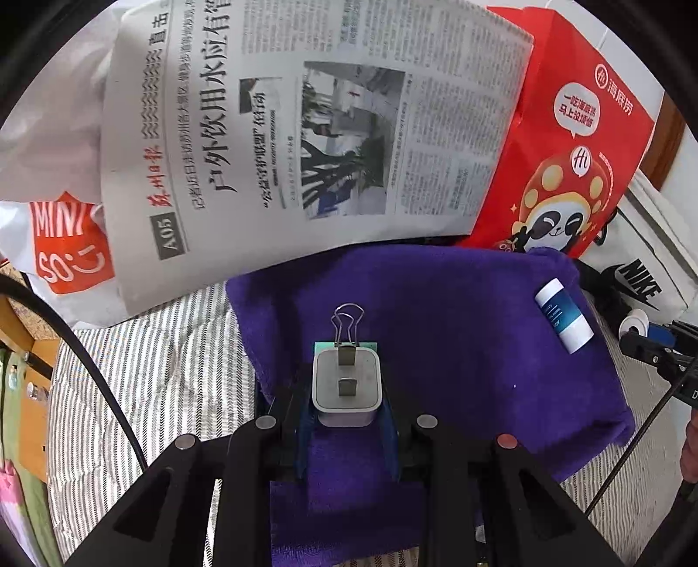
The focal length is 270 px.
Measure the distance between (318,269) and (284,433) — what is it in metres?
0.14

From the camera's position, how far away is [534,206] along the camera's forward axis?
0.20m

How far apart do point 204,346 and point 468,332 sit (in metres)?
0.21

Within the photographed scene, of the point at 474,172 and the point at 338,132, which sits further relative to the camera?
the point at 474,172

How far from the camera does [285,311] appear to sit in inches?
7.11

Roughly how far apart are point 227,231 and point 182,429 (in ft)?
0.46

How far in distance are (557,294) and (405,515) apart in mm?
242

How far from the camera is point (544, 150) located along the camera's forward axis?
5.94 inches

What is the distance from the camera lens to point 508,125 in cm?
14.2

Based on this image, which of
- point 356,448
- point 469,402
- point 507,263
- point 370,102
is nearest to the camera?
point 370,102

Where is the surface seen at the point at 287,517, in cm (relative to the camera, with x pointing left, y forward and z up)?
(3.0, 10.6, -11.4)

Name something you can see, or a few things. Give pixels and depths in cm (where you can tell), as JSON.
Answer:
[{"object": "newspaper", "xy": [314, 122], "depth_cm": 13.0}, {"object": "white Miniso bag", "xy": [57, 236]}, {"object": "striped bedsheet", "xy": [144, 375], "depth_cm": 16.5}, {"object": "tube", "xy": [563, 314], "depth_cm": 20.0}, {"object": "green binder clip", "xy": [347, 338]}, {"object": "white square power adapter", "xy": [347, 386], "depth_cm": 9.4}]

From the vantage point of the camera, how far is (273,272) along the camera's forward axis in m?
0.19

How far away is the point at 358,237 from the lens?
0.19 m

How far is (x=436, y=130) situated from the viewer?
0.14 m

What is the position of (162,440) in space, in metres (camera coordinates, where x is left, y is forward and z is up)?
(0.131, 0.141, -0.099)

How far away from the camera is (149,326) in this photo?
191 mm

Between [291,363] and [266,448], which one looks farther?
[291,363]
